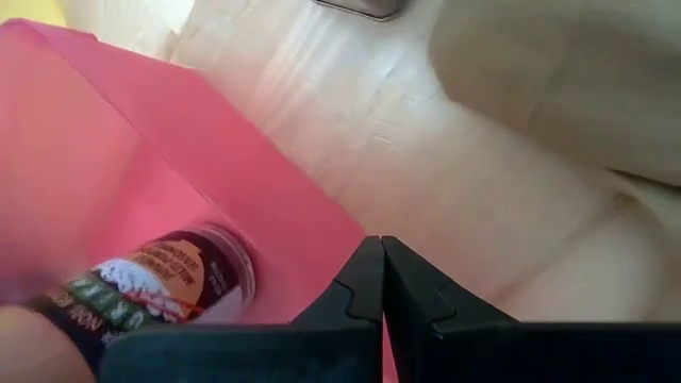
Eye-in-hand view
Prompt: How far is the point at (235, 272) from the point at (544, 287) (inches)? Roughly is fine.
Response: 6 inches

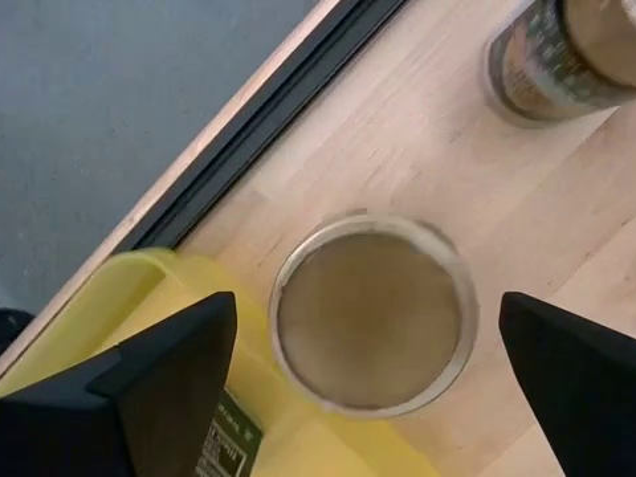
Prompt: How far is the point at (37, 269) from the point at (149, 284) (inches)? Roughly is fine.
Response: 46 inches

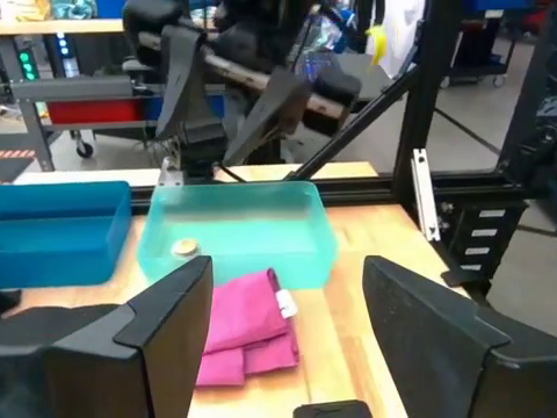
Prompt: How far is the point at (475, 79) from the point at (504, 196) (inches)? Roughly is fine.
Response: 181 inches

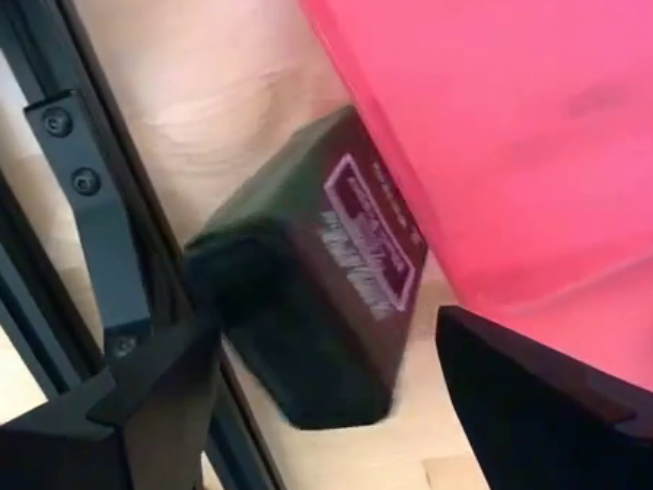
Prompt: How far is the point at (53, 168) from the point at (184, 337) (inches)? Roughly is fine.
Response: 4 inches

